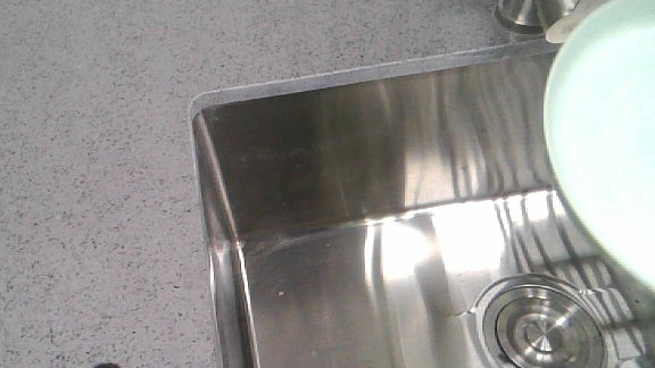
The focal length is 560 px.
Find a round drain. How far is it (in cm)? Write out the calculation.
Location: (542, 335)
Endpoints: (489, 355), (591, 316)
Apparent span = sqrt((591 - 489)**2 + (355 - 316)**2) = 109 px
Physical span ~ 10.8 cm
Depth = focal length * physical span / apparent span = 560 * 10.8 / 109 = 55.5 cm
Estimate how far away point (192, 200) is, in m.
0.385
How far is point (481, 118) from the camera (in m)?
0.507
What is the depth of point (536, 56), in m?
0.456
